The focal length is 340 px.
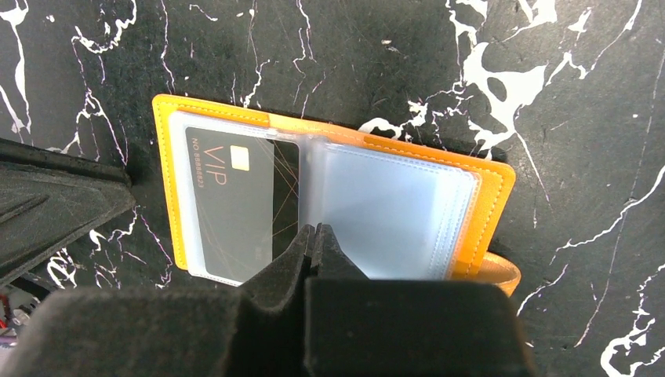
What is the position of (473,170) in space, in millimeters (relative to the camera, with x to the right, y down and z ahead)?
(55, -8, 133)

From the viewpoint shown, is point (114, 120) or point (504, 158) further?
point (114, 120)

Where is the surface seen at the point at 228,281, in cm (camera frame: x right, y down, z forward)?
(-5.8, 5.0, 18.9)

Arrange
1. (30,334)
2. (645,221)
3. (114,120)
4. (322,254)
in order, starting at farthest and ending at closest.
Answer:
(114,120) → (645,221) → (322,254) → (30,334)

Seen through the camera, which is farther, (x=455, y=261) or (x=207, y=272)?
(x=207, y=272)

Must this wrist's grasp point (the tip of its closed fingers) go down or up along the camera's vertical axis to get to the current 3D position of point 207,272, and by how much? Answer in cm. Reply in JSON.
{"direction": "down", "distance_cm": 2.7}

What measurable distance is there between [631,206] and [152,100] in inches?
8.21

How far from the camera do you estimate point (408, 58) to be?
0.407ft

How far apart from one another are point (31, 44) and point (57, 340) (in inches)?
8.24

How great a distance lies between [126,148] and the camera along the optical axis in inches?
7.21

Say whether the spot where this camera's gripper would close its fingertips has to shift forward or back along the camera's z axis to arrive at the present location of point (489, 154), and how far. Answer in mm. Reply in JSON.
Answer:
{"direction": "back", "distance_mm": 18}

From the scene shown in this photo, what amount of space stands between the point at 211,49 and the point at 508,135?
12.5 cm

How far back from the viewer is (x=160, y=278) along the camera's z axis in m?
0.226

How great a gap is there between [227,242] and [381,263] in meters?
0.080

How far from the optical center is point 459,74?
0.122 meters

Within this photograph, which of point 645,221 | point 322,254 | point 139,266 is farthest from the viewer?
point 139,266

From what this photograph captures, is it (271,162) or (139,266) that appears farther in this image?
(139,266)

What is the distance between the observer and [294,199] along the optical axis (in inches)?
6.09

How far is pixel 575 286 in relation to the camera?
0.475 feet

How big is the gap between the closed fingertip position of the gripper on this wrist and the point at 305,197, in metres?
0.016

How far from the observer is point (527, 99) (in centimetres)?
11.9

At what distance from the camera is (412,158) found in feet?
0.448

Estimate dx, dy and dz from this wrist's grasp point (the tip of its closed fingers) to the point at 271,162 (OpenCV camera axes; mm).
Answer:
(-19, -30, 1)

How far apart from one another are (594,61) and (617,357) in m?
0.135

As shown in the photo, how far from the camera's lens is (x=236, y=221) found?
16.9cm

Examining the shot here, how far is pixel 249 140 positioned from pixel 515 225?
0.119m

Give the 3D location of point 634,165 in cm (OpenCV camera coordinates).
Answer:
(10.6, -0.9, 11.9)
